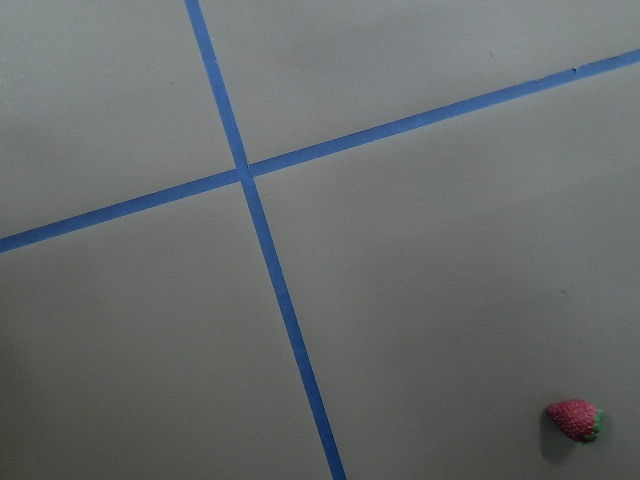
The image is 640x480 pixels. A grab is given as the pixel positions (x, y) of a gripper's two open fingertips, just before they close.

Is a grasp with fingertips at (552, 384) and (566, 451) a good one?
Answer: Yes

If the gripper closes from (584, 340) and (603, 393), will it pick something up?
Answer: No

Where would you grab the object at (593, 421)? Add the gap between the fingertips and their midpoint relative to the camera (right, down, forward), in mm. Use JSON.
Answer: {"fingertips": [[555, 385], [583, 446]], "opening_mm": 53, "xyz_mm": [189, 132, 352]}

